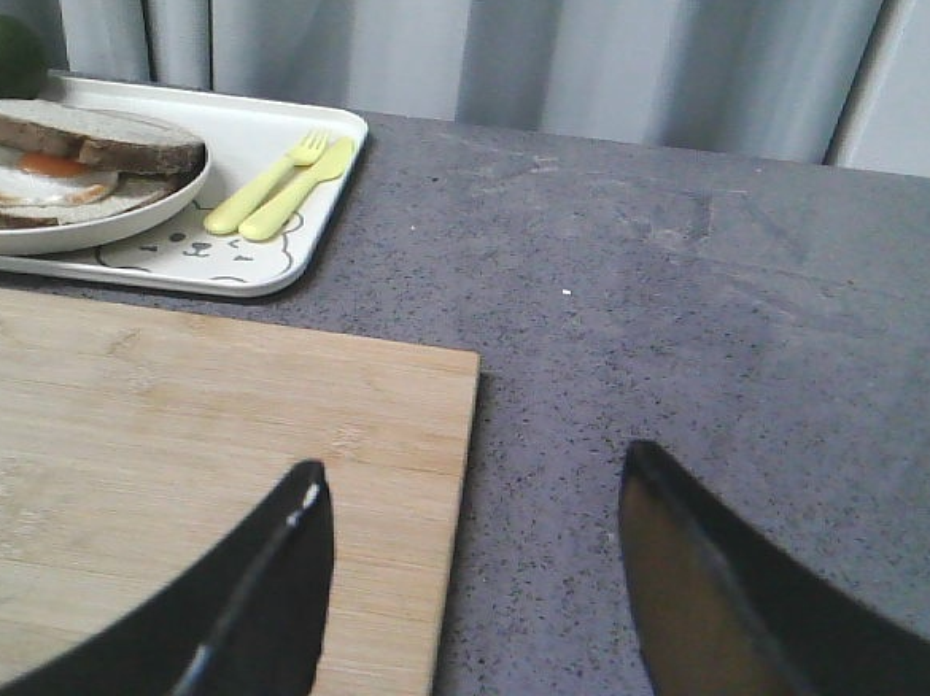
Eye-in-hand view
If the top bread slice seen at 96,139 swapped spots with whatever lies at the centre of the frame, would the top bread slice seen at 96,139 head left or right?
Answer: right
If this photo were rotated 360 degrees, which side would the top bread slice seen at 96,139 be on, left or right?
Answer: left
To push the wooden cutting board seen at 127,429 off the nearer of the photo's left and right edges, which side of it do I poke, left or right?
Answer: right
